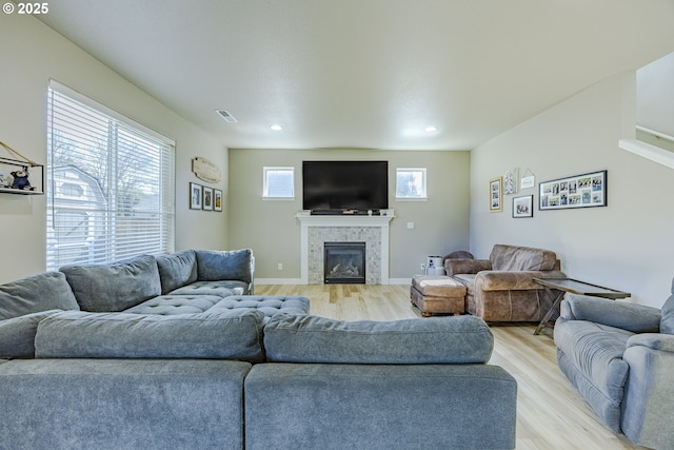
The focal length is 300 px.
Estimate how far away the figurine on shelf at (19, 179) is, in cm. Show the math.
Edges: (24, 166), (24, 189)
Actual size ≈ 14.9 cm
Size in the image = 189 - 166 = 23 px
Distance = focal length · actual size / size in the image = 300 · 14.9 / 23 = 194.3 cm
